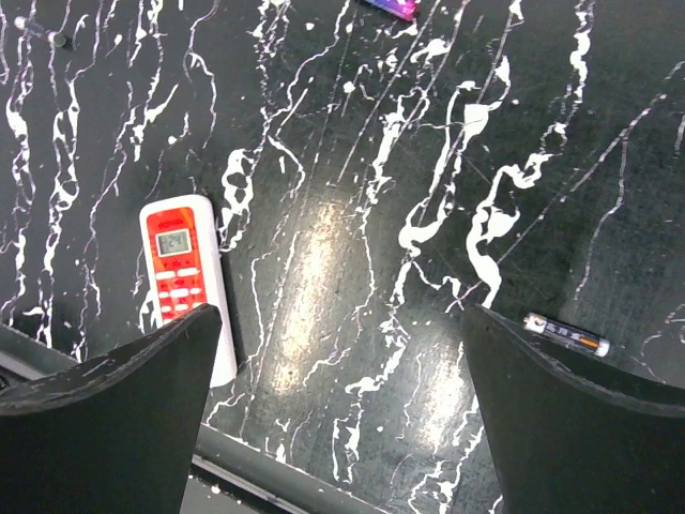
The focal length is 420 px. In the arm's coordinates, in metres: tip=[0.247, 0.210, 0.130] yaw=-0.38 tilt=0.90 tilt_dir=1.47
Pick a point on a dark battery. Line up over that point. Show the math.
Dark battery: pixel (574, 337)
Going straight down, the gripper lands at: (406, 288)
Error right in the image: about 0.093 m
Error up in the image: about -0.024 m
Image right, in the arm's axes = (cos(yaw), sin(yaw)) = (cos(-0.38), sin(-0.38)) = (0.929, -0.371)
Image up, in the arm's axes = (-sin(yaw), cos(yaw)) = (0.371, 0.929)
Move = error right * image right + error up * image up = 0.093 * (0.929, -0.371) + (-0.024) * (0.371, 0.929) = (0.077, -0.057) m
Target = tip + move = (0.247, 0.210) + (0.077, -0.057) = (0.324, 0.153) m
Distance to move = sqrt(0.077^2 + (-0.057)^2) = 0.096 m
Lined up before moving (within 0.02 m)? 0.096 >= 0.02, so no
